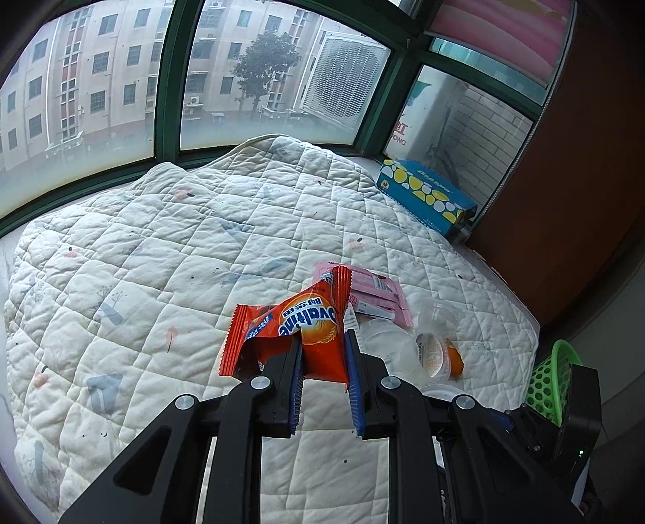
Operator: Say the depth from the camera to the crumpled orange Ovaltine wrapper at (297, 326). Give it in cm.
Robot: 11.2
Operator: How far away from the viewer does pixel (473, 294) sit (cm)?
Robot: 39.4
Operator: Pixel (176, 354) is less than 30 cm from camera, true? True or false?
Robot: True.
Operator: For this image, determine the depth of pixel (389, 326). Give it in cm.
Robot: 29.7
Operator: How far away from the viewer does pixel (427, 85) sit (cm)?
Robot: 70.6
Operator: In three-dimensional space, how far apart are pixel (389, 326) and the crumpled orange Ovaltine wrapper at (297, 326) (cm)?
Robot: 21.2
